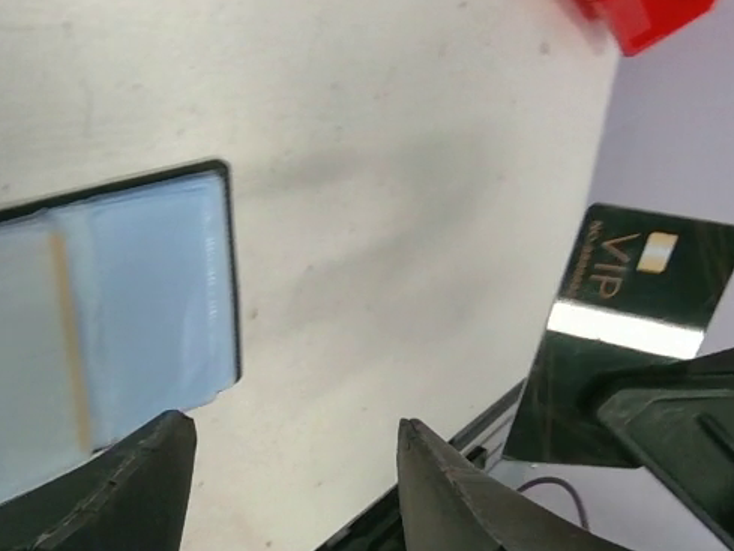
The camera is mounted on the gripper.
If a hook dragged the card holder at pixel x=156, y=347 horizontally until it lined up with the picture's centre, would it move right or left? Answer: right
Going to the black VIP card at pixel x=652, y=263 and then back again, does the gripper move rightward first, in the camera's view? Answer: yes
